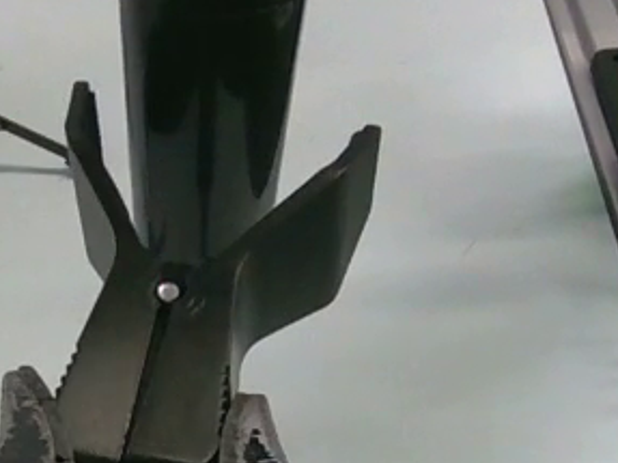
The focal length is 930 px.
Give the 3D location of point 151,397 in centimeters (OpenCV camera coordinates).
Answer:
(-2.2, 2.3, 12.8)

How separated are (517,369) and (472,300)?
4.6 centimetres

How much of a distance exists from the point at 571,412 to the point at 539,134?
0.19 meters

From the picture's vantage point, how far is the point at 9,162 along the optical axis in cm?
58.1

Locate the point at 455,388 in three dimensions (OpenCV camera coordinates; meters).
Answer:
(0.073, 0.081, 0.483)

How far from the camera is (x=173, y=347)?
0.438 ft

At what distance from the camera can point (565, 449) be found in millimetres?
463

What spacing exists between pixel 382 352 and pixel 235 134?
1.165 ft

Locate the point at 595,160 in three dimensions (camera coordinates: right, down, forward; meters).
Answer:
(0.165, -0.041, 0.579)

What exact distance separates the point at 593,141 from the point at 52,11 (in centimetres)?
38.2

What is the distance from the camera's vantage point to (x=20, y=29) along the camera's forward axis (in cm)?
66.3

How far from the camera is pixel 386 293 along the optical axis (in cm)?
51.9

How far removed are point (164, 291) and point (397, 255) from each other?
1.308ft

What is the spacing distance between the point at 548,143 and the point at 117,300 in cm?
48.1

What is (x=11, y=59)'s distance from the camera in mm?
643

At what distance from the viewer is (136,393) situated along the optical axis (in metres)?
0.13

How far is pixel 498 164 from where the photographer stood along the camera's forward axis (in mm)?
577

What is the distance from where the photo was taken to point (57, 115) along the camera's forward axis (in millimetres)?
608
